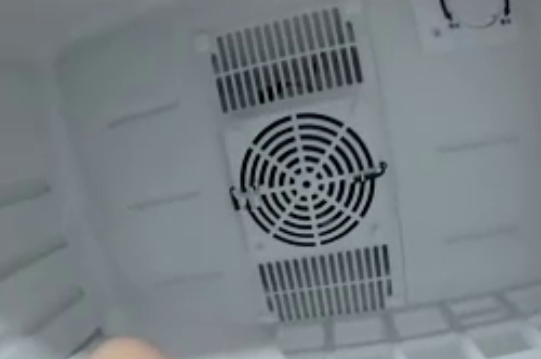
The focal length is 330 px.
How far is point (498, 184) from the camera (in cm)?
17.9
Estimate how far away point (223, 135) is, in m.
0.197
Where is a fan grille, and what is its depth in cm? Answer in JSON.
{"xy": [310, 180], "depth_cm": 19.1}
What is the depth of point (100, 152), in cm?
21.2
